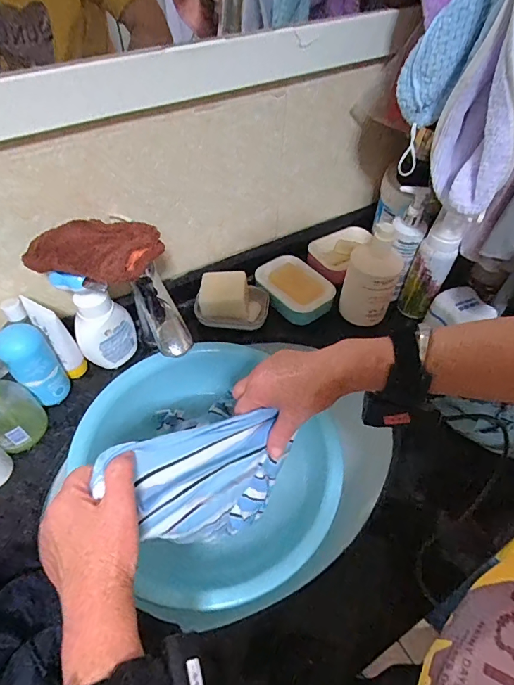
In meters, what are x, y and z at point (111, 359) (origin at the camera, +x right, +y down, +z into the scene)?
(-0.214, 0.025, 0.598)

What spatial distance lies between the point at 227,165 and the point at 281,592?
0.547 meters

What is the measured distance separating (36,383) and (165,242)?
266mm

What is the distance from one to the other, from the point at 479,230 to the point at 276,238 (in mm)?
321

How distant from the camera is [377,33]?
0.542 m

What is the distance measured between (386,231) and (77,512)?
0.481 m

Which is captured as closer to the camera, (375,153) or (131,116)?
(131,116)

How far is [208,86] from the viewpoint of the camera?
1.905 ft

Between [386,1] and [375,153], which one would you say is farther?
[375,153]

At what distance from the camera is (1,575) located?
0.423 meters

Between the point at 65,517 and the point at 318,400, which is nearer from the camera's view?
the point at 65,517

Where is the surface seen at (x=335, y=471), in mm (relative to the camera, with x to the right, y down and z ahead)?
(102, 168, 526)

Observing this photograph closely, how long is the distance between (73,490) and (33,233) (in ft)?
1.095

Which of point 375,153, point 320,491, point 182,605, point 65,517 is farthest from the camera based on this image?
point 375,153

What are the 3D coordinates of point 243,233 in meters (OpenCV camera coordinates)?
(-0.022, -0.182, 0.679)

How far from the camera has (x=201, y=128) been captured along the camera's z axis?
1.666ft

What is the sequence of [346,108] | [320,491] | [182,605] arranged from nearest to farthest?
[182,605] → [320,491] → [346,108]

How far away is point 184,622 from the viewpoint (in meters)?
0.422

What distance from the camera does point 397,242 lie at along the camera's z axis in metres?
0.612

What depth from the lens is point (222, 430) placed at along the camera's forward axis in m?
0.400

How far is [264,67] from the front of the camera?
538 millimetres

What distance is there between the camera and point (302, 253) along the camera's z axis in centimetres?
75.6

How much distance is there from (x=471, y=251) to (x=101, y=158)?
0.497m
